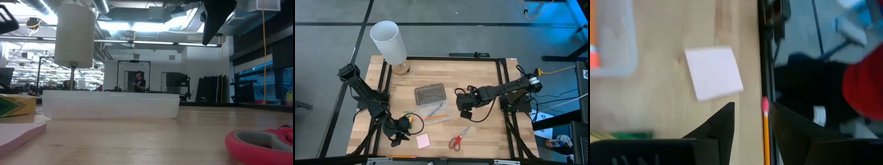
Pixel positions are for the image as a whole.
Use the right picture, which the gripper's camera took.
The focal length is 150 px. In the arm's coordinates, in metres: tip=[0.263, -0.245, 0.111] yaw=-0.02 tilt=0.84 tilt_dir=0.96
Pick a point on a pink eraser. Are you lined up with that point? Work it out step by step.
Pink eraser: at (765, 104)
Spot straight below the gripper: (701, 120)
Error right in the image ≈ 0.113 m
Error up in the image ≈ 0.032 m
Image right, in the arm's axes = (cos(yaw), sin(yaw)) = (cos(-0.02), sin(-0.02)) = (1.000, -0.020)
Image up, in the arm's axes = (-sin(yaw), cos(yaw)) = (0.020, 1.000)
Move = error right × image right + error up × image up = 0.113 × (1.000, -0.020) + 0.032 × (0.020, 1.000) = (0.114, 0.030) m
New position = tip + move = (0.263, -0.245) + (0.114, 0.030) = (0.377, -0.215) m
Length of the move = √(0.114² + 0.030²) = 0.118 m
Lined up (within 0.02 m)? 0.118 ≥ 0.02, so no
